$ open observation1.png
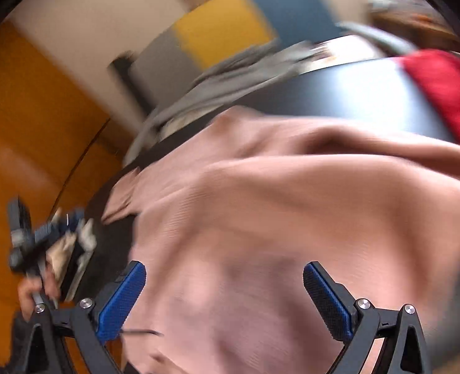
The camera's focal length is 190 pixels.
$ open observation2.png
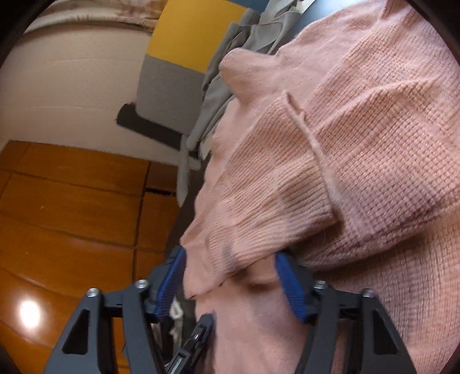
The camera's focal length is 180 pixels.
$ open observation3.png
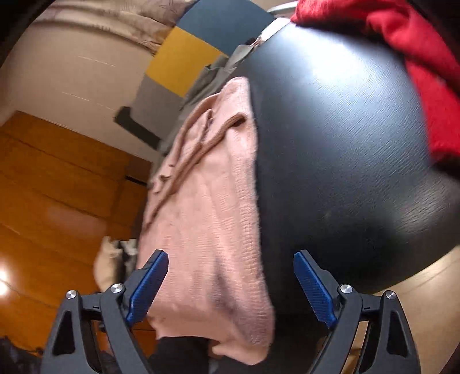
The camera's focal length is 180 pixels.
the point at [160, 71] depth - 793 millimetres
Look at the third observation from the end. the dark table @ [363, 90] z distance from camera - 240 millimetres
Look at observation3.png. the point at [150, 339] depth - 826 millimetres
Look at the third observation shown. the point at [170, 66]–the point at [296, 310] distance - 1157 millimetres
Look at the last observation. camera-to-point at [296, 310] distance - 106 millimetres
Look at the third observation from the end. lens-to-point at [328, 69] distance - 328 millimetres
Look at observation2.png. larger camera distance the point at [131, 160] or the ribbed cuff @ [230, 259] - The point at [131, 160]
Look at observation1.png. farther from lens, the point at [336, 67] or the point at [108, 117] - The point at [108, 117]
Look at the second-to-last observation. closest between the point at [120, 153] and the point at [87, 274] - The point at [87, 274]
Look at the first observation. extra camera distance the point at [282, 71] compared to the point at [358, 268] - 441 millimetres
